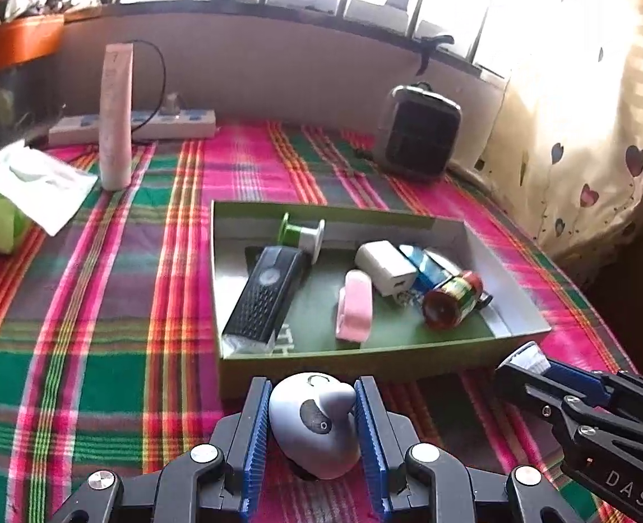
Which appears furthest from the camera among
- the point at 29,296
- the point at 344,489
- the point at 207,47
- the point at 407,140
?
the point at 207,47

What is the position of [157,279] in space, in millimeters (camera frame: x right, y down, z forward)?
(-112, 11, 218)

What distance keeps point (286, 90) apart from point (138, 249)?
1.507 ft

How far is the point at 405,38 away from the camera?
54.4 cm

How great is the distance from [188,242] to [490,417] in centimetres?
25.5

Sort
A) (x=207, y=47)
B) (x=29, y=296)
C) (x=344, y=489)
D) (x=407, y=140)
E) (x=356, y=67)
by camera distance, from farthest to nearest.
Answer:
(x=356, y=67) > (x=207, y=47) > (x=407, y=140) > (x=29, y=296) > (x=344, y=489)

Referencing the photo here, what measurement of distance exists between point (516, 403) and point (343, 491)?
9.5 centimetres

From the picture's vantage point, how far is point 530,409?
0.129 meters

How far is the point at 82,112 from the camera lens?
499 mm

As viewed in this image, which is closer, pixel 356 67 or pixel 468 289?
pixel 468 289

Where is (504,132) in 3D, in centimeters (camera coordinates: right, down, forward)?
(37.7, -27.5, 61.0)

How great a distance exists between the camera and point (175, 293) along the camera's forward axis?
8.37 inches

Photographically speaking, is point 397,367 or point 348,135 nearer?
point 397,367

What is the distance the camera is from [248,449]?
0.076m

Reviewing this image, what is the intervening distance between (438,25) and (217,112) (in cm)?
46.1

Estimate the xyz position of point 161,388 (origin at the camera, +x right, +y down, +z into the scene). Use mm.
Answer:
(-84, 64, 158)

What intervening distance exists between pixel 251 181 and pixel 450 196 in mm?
300

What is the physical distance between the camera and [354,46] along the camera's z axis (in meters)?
0.544

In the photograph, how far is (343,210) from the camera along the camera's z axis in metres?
0.284

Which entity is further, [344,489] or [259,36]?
[259,36]

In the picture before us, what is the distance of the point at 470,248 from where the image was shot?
1.038 ft

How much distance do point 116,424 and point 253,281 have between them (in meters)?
0.109

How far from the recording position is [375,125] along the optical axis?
636 mm
